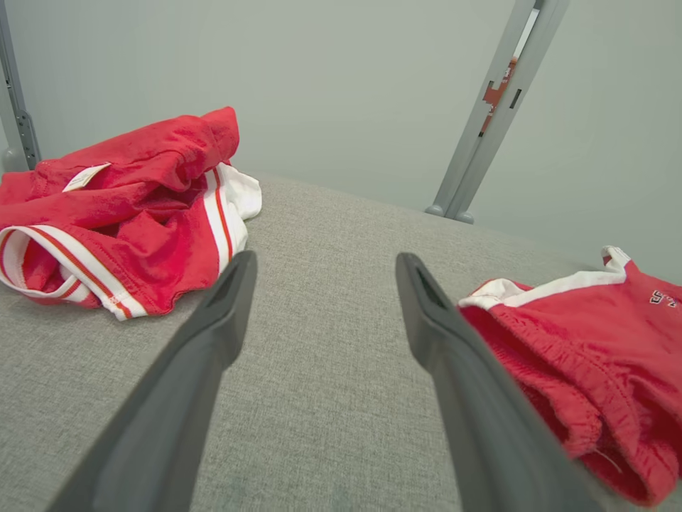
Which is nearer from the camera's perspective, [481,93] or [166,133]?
[166,133]

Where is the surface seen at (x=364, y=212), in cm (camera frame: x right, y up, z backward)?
(2.7, 5.0, -39.6)

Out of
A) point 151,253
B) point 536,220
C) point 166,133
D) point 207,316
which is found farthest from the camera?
point 536,220

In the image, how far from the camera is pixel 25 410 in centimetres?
15.7

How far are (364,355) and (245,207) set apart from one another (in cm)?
18.0

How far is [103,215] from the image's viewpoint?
0.22 m

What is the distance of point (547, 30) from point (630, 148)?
283 millimetres

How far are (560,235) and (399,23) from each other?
559 millimetres

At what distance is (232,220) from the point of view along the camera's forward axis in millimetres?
277

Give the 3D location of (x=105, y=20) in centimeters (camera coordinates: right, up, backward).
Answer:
(-45.3, 45.7, -60.4)

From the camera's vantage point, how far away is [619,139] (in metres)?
0.67

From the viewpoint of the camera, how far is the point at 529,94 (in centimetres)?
64.0

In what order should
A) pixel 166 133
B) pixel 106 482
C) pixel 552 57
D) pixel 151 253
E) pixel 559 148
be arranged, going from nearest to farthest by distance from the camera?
pixel 106 482, pixel 151 253, pixel 166 133, pixel 552 57, pixel 559 148

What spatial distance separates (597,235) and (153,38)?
1004 mm

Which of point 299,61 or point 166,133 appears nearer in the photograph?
point 166,133

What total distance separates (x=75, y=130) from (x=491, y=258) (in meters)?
0.90

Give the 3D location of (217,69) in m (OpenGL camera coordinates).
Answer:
(-0.241, 0.367, -0.647)

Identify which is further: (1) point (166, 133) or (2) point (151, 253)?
(1) point (166, 133)

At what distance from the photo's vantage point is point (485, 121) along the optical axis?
0.68 meters

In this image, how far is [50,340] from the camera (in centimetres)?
18.9

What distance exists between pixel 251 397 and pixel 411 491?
92mm

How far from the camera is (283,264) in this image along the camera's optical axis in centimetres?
28.2

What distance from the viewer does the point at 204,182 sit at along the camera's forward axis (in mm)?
290
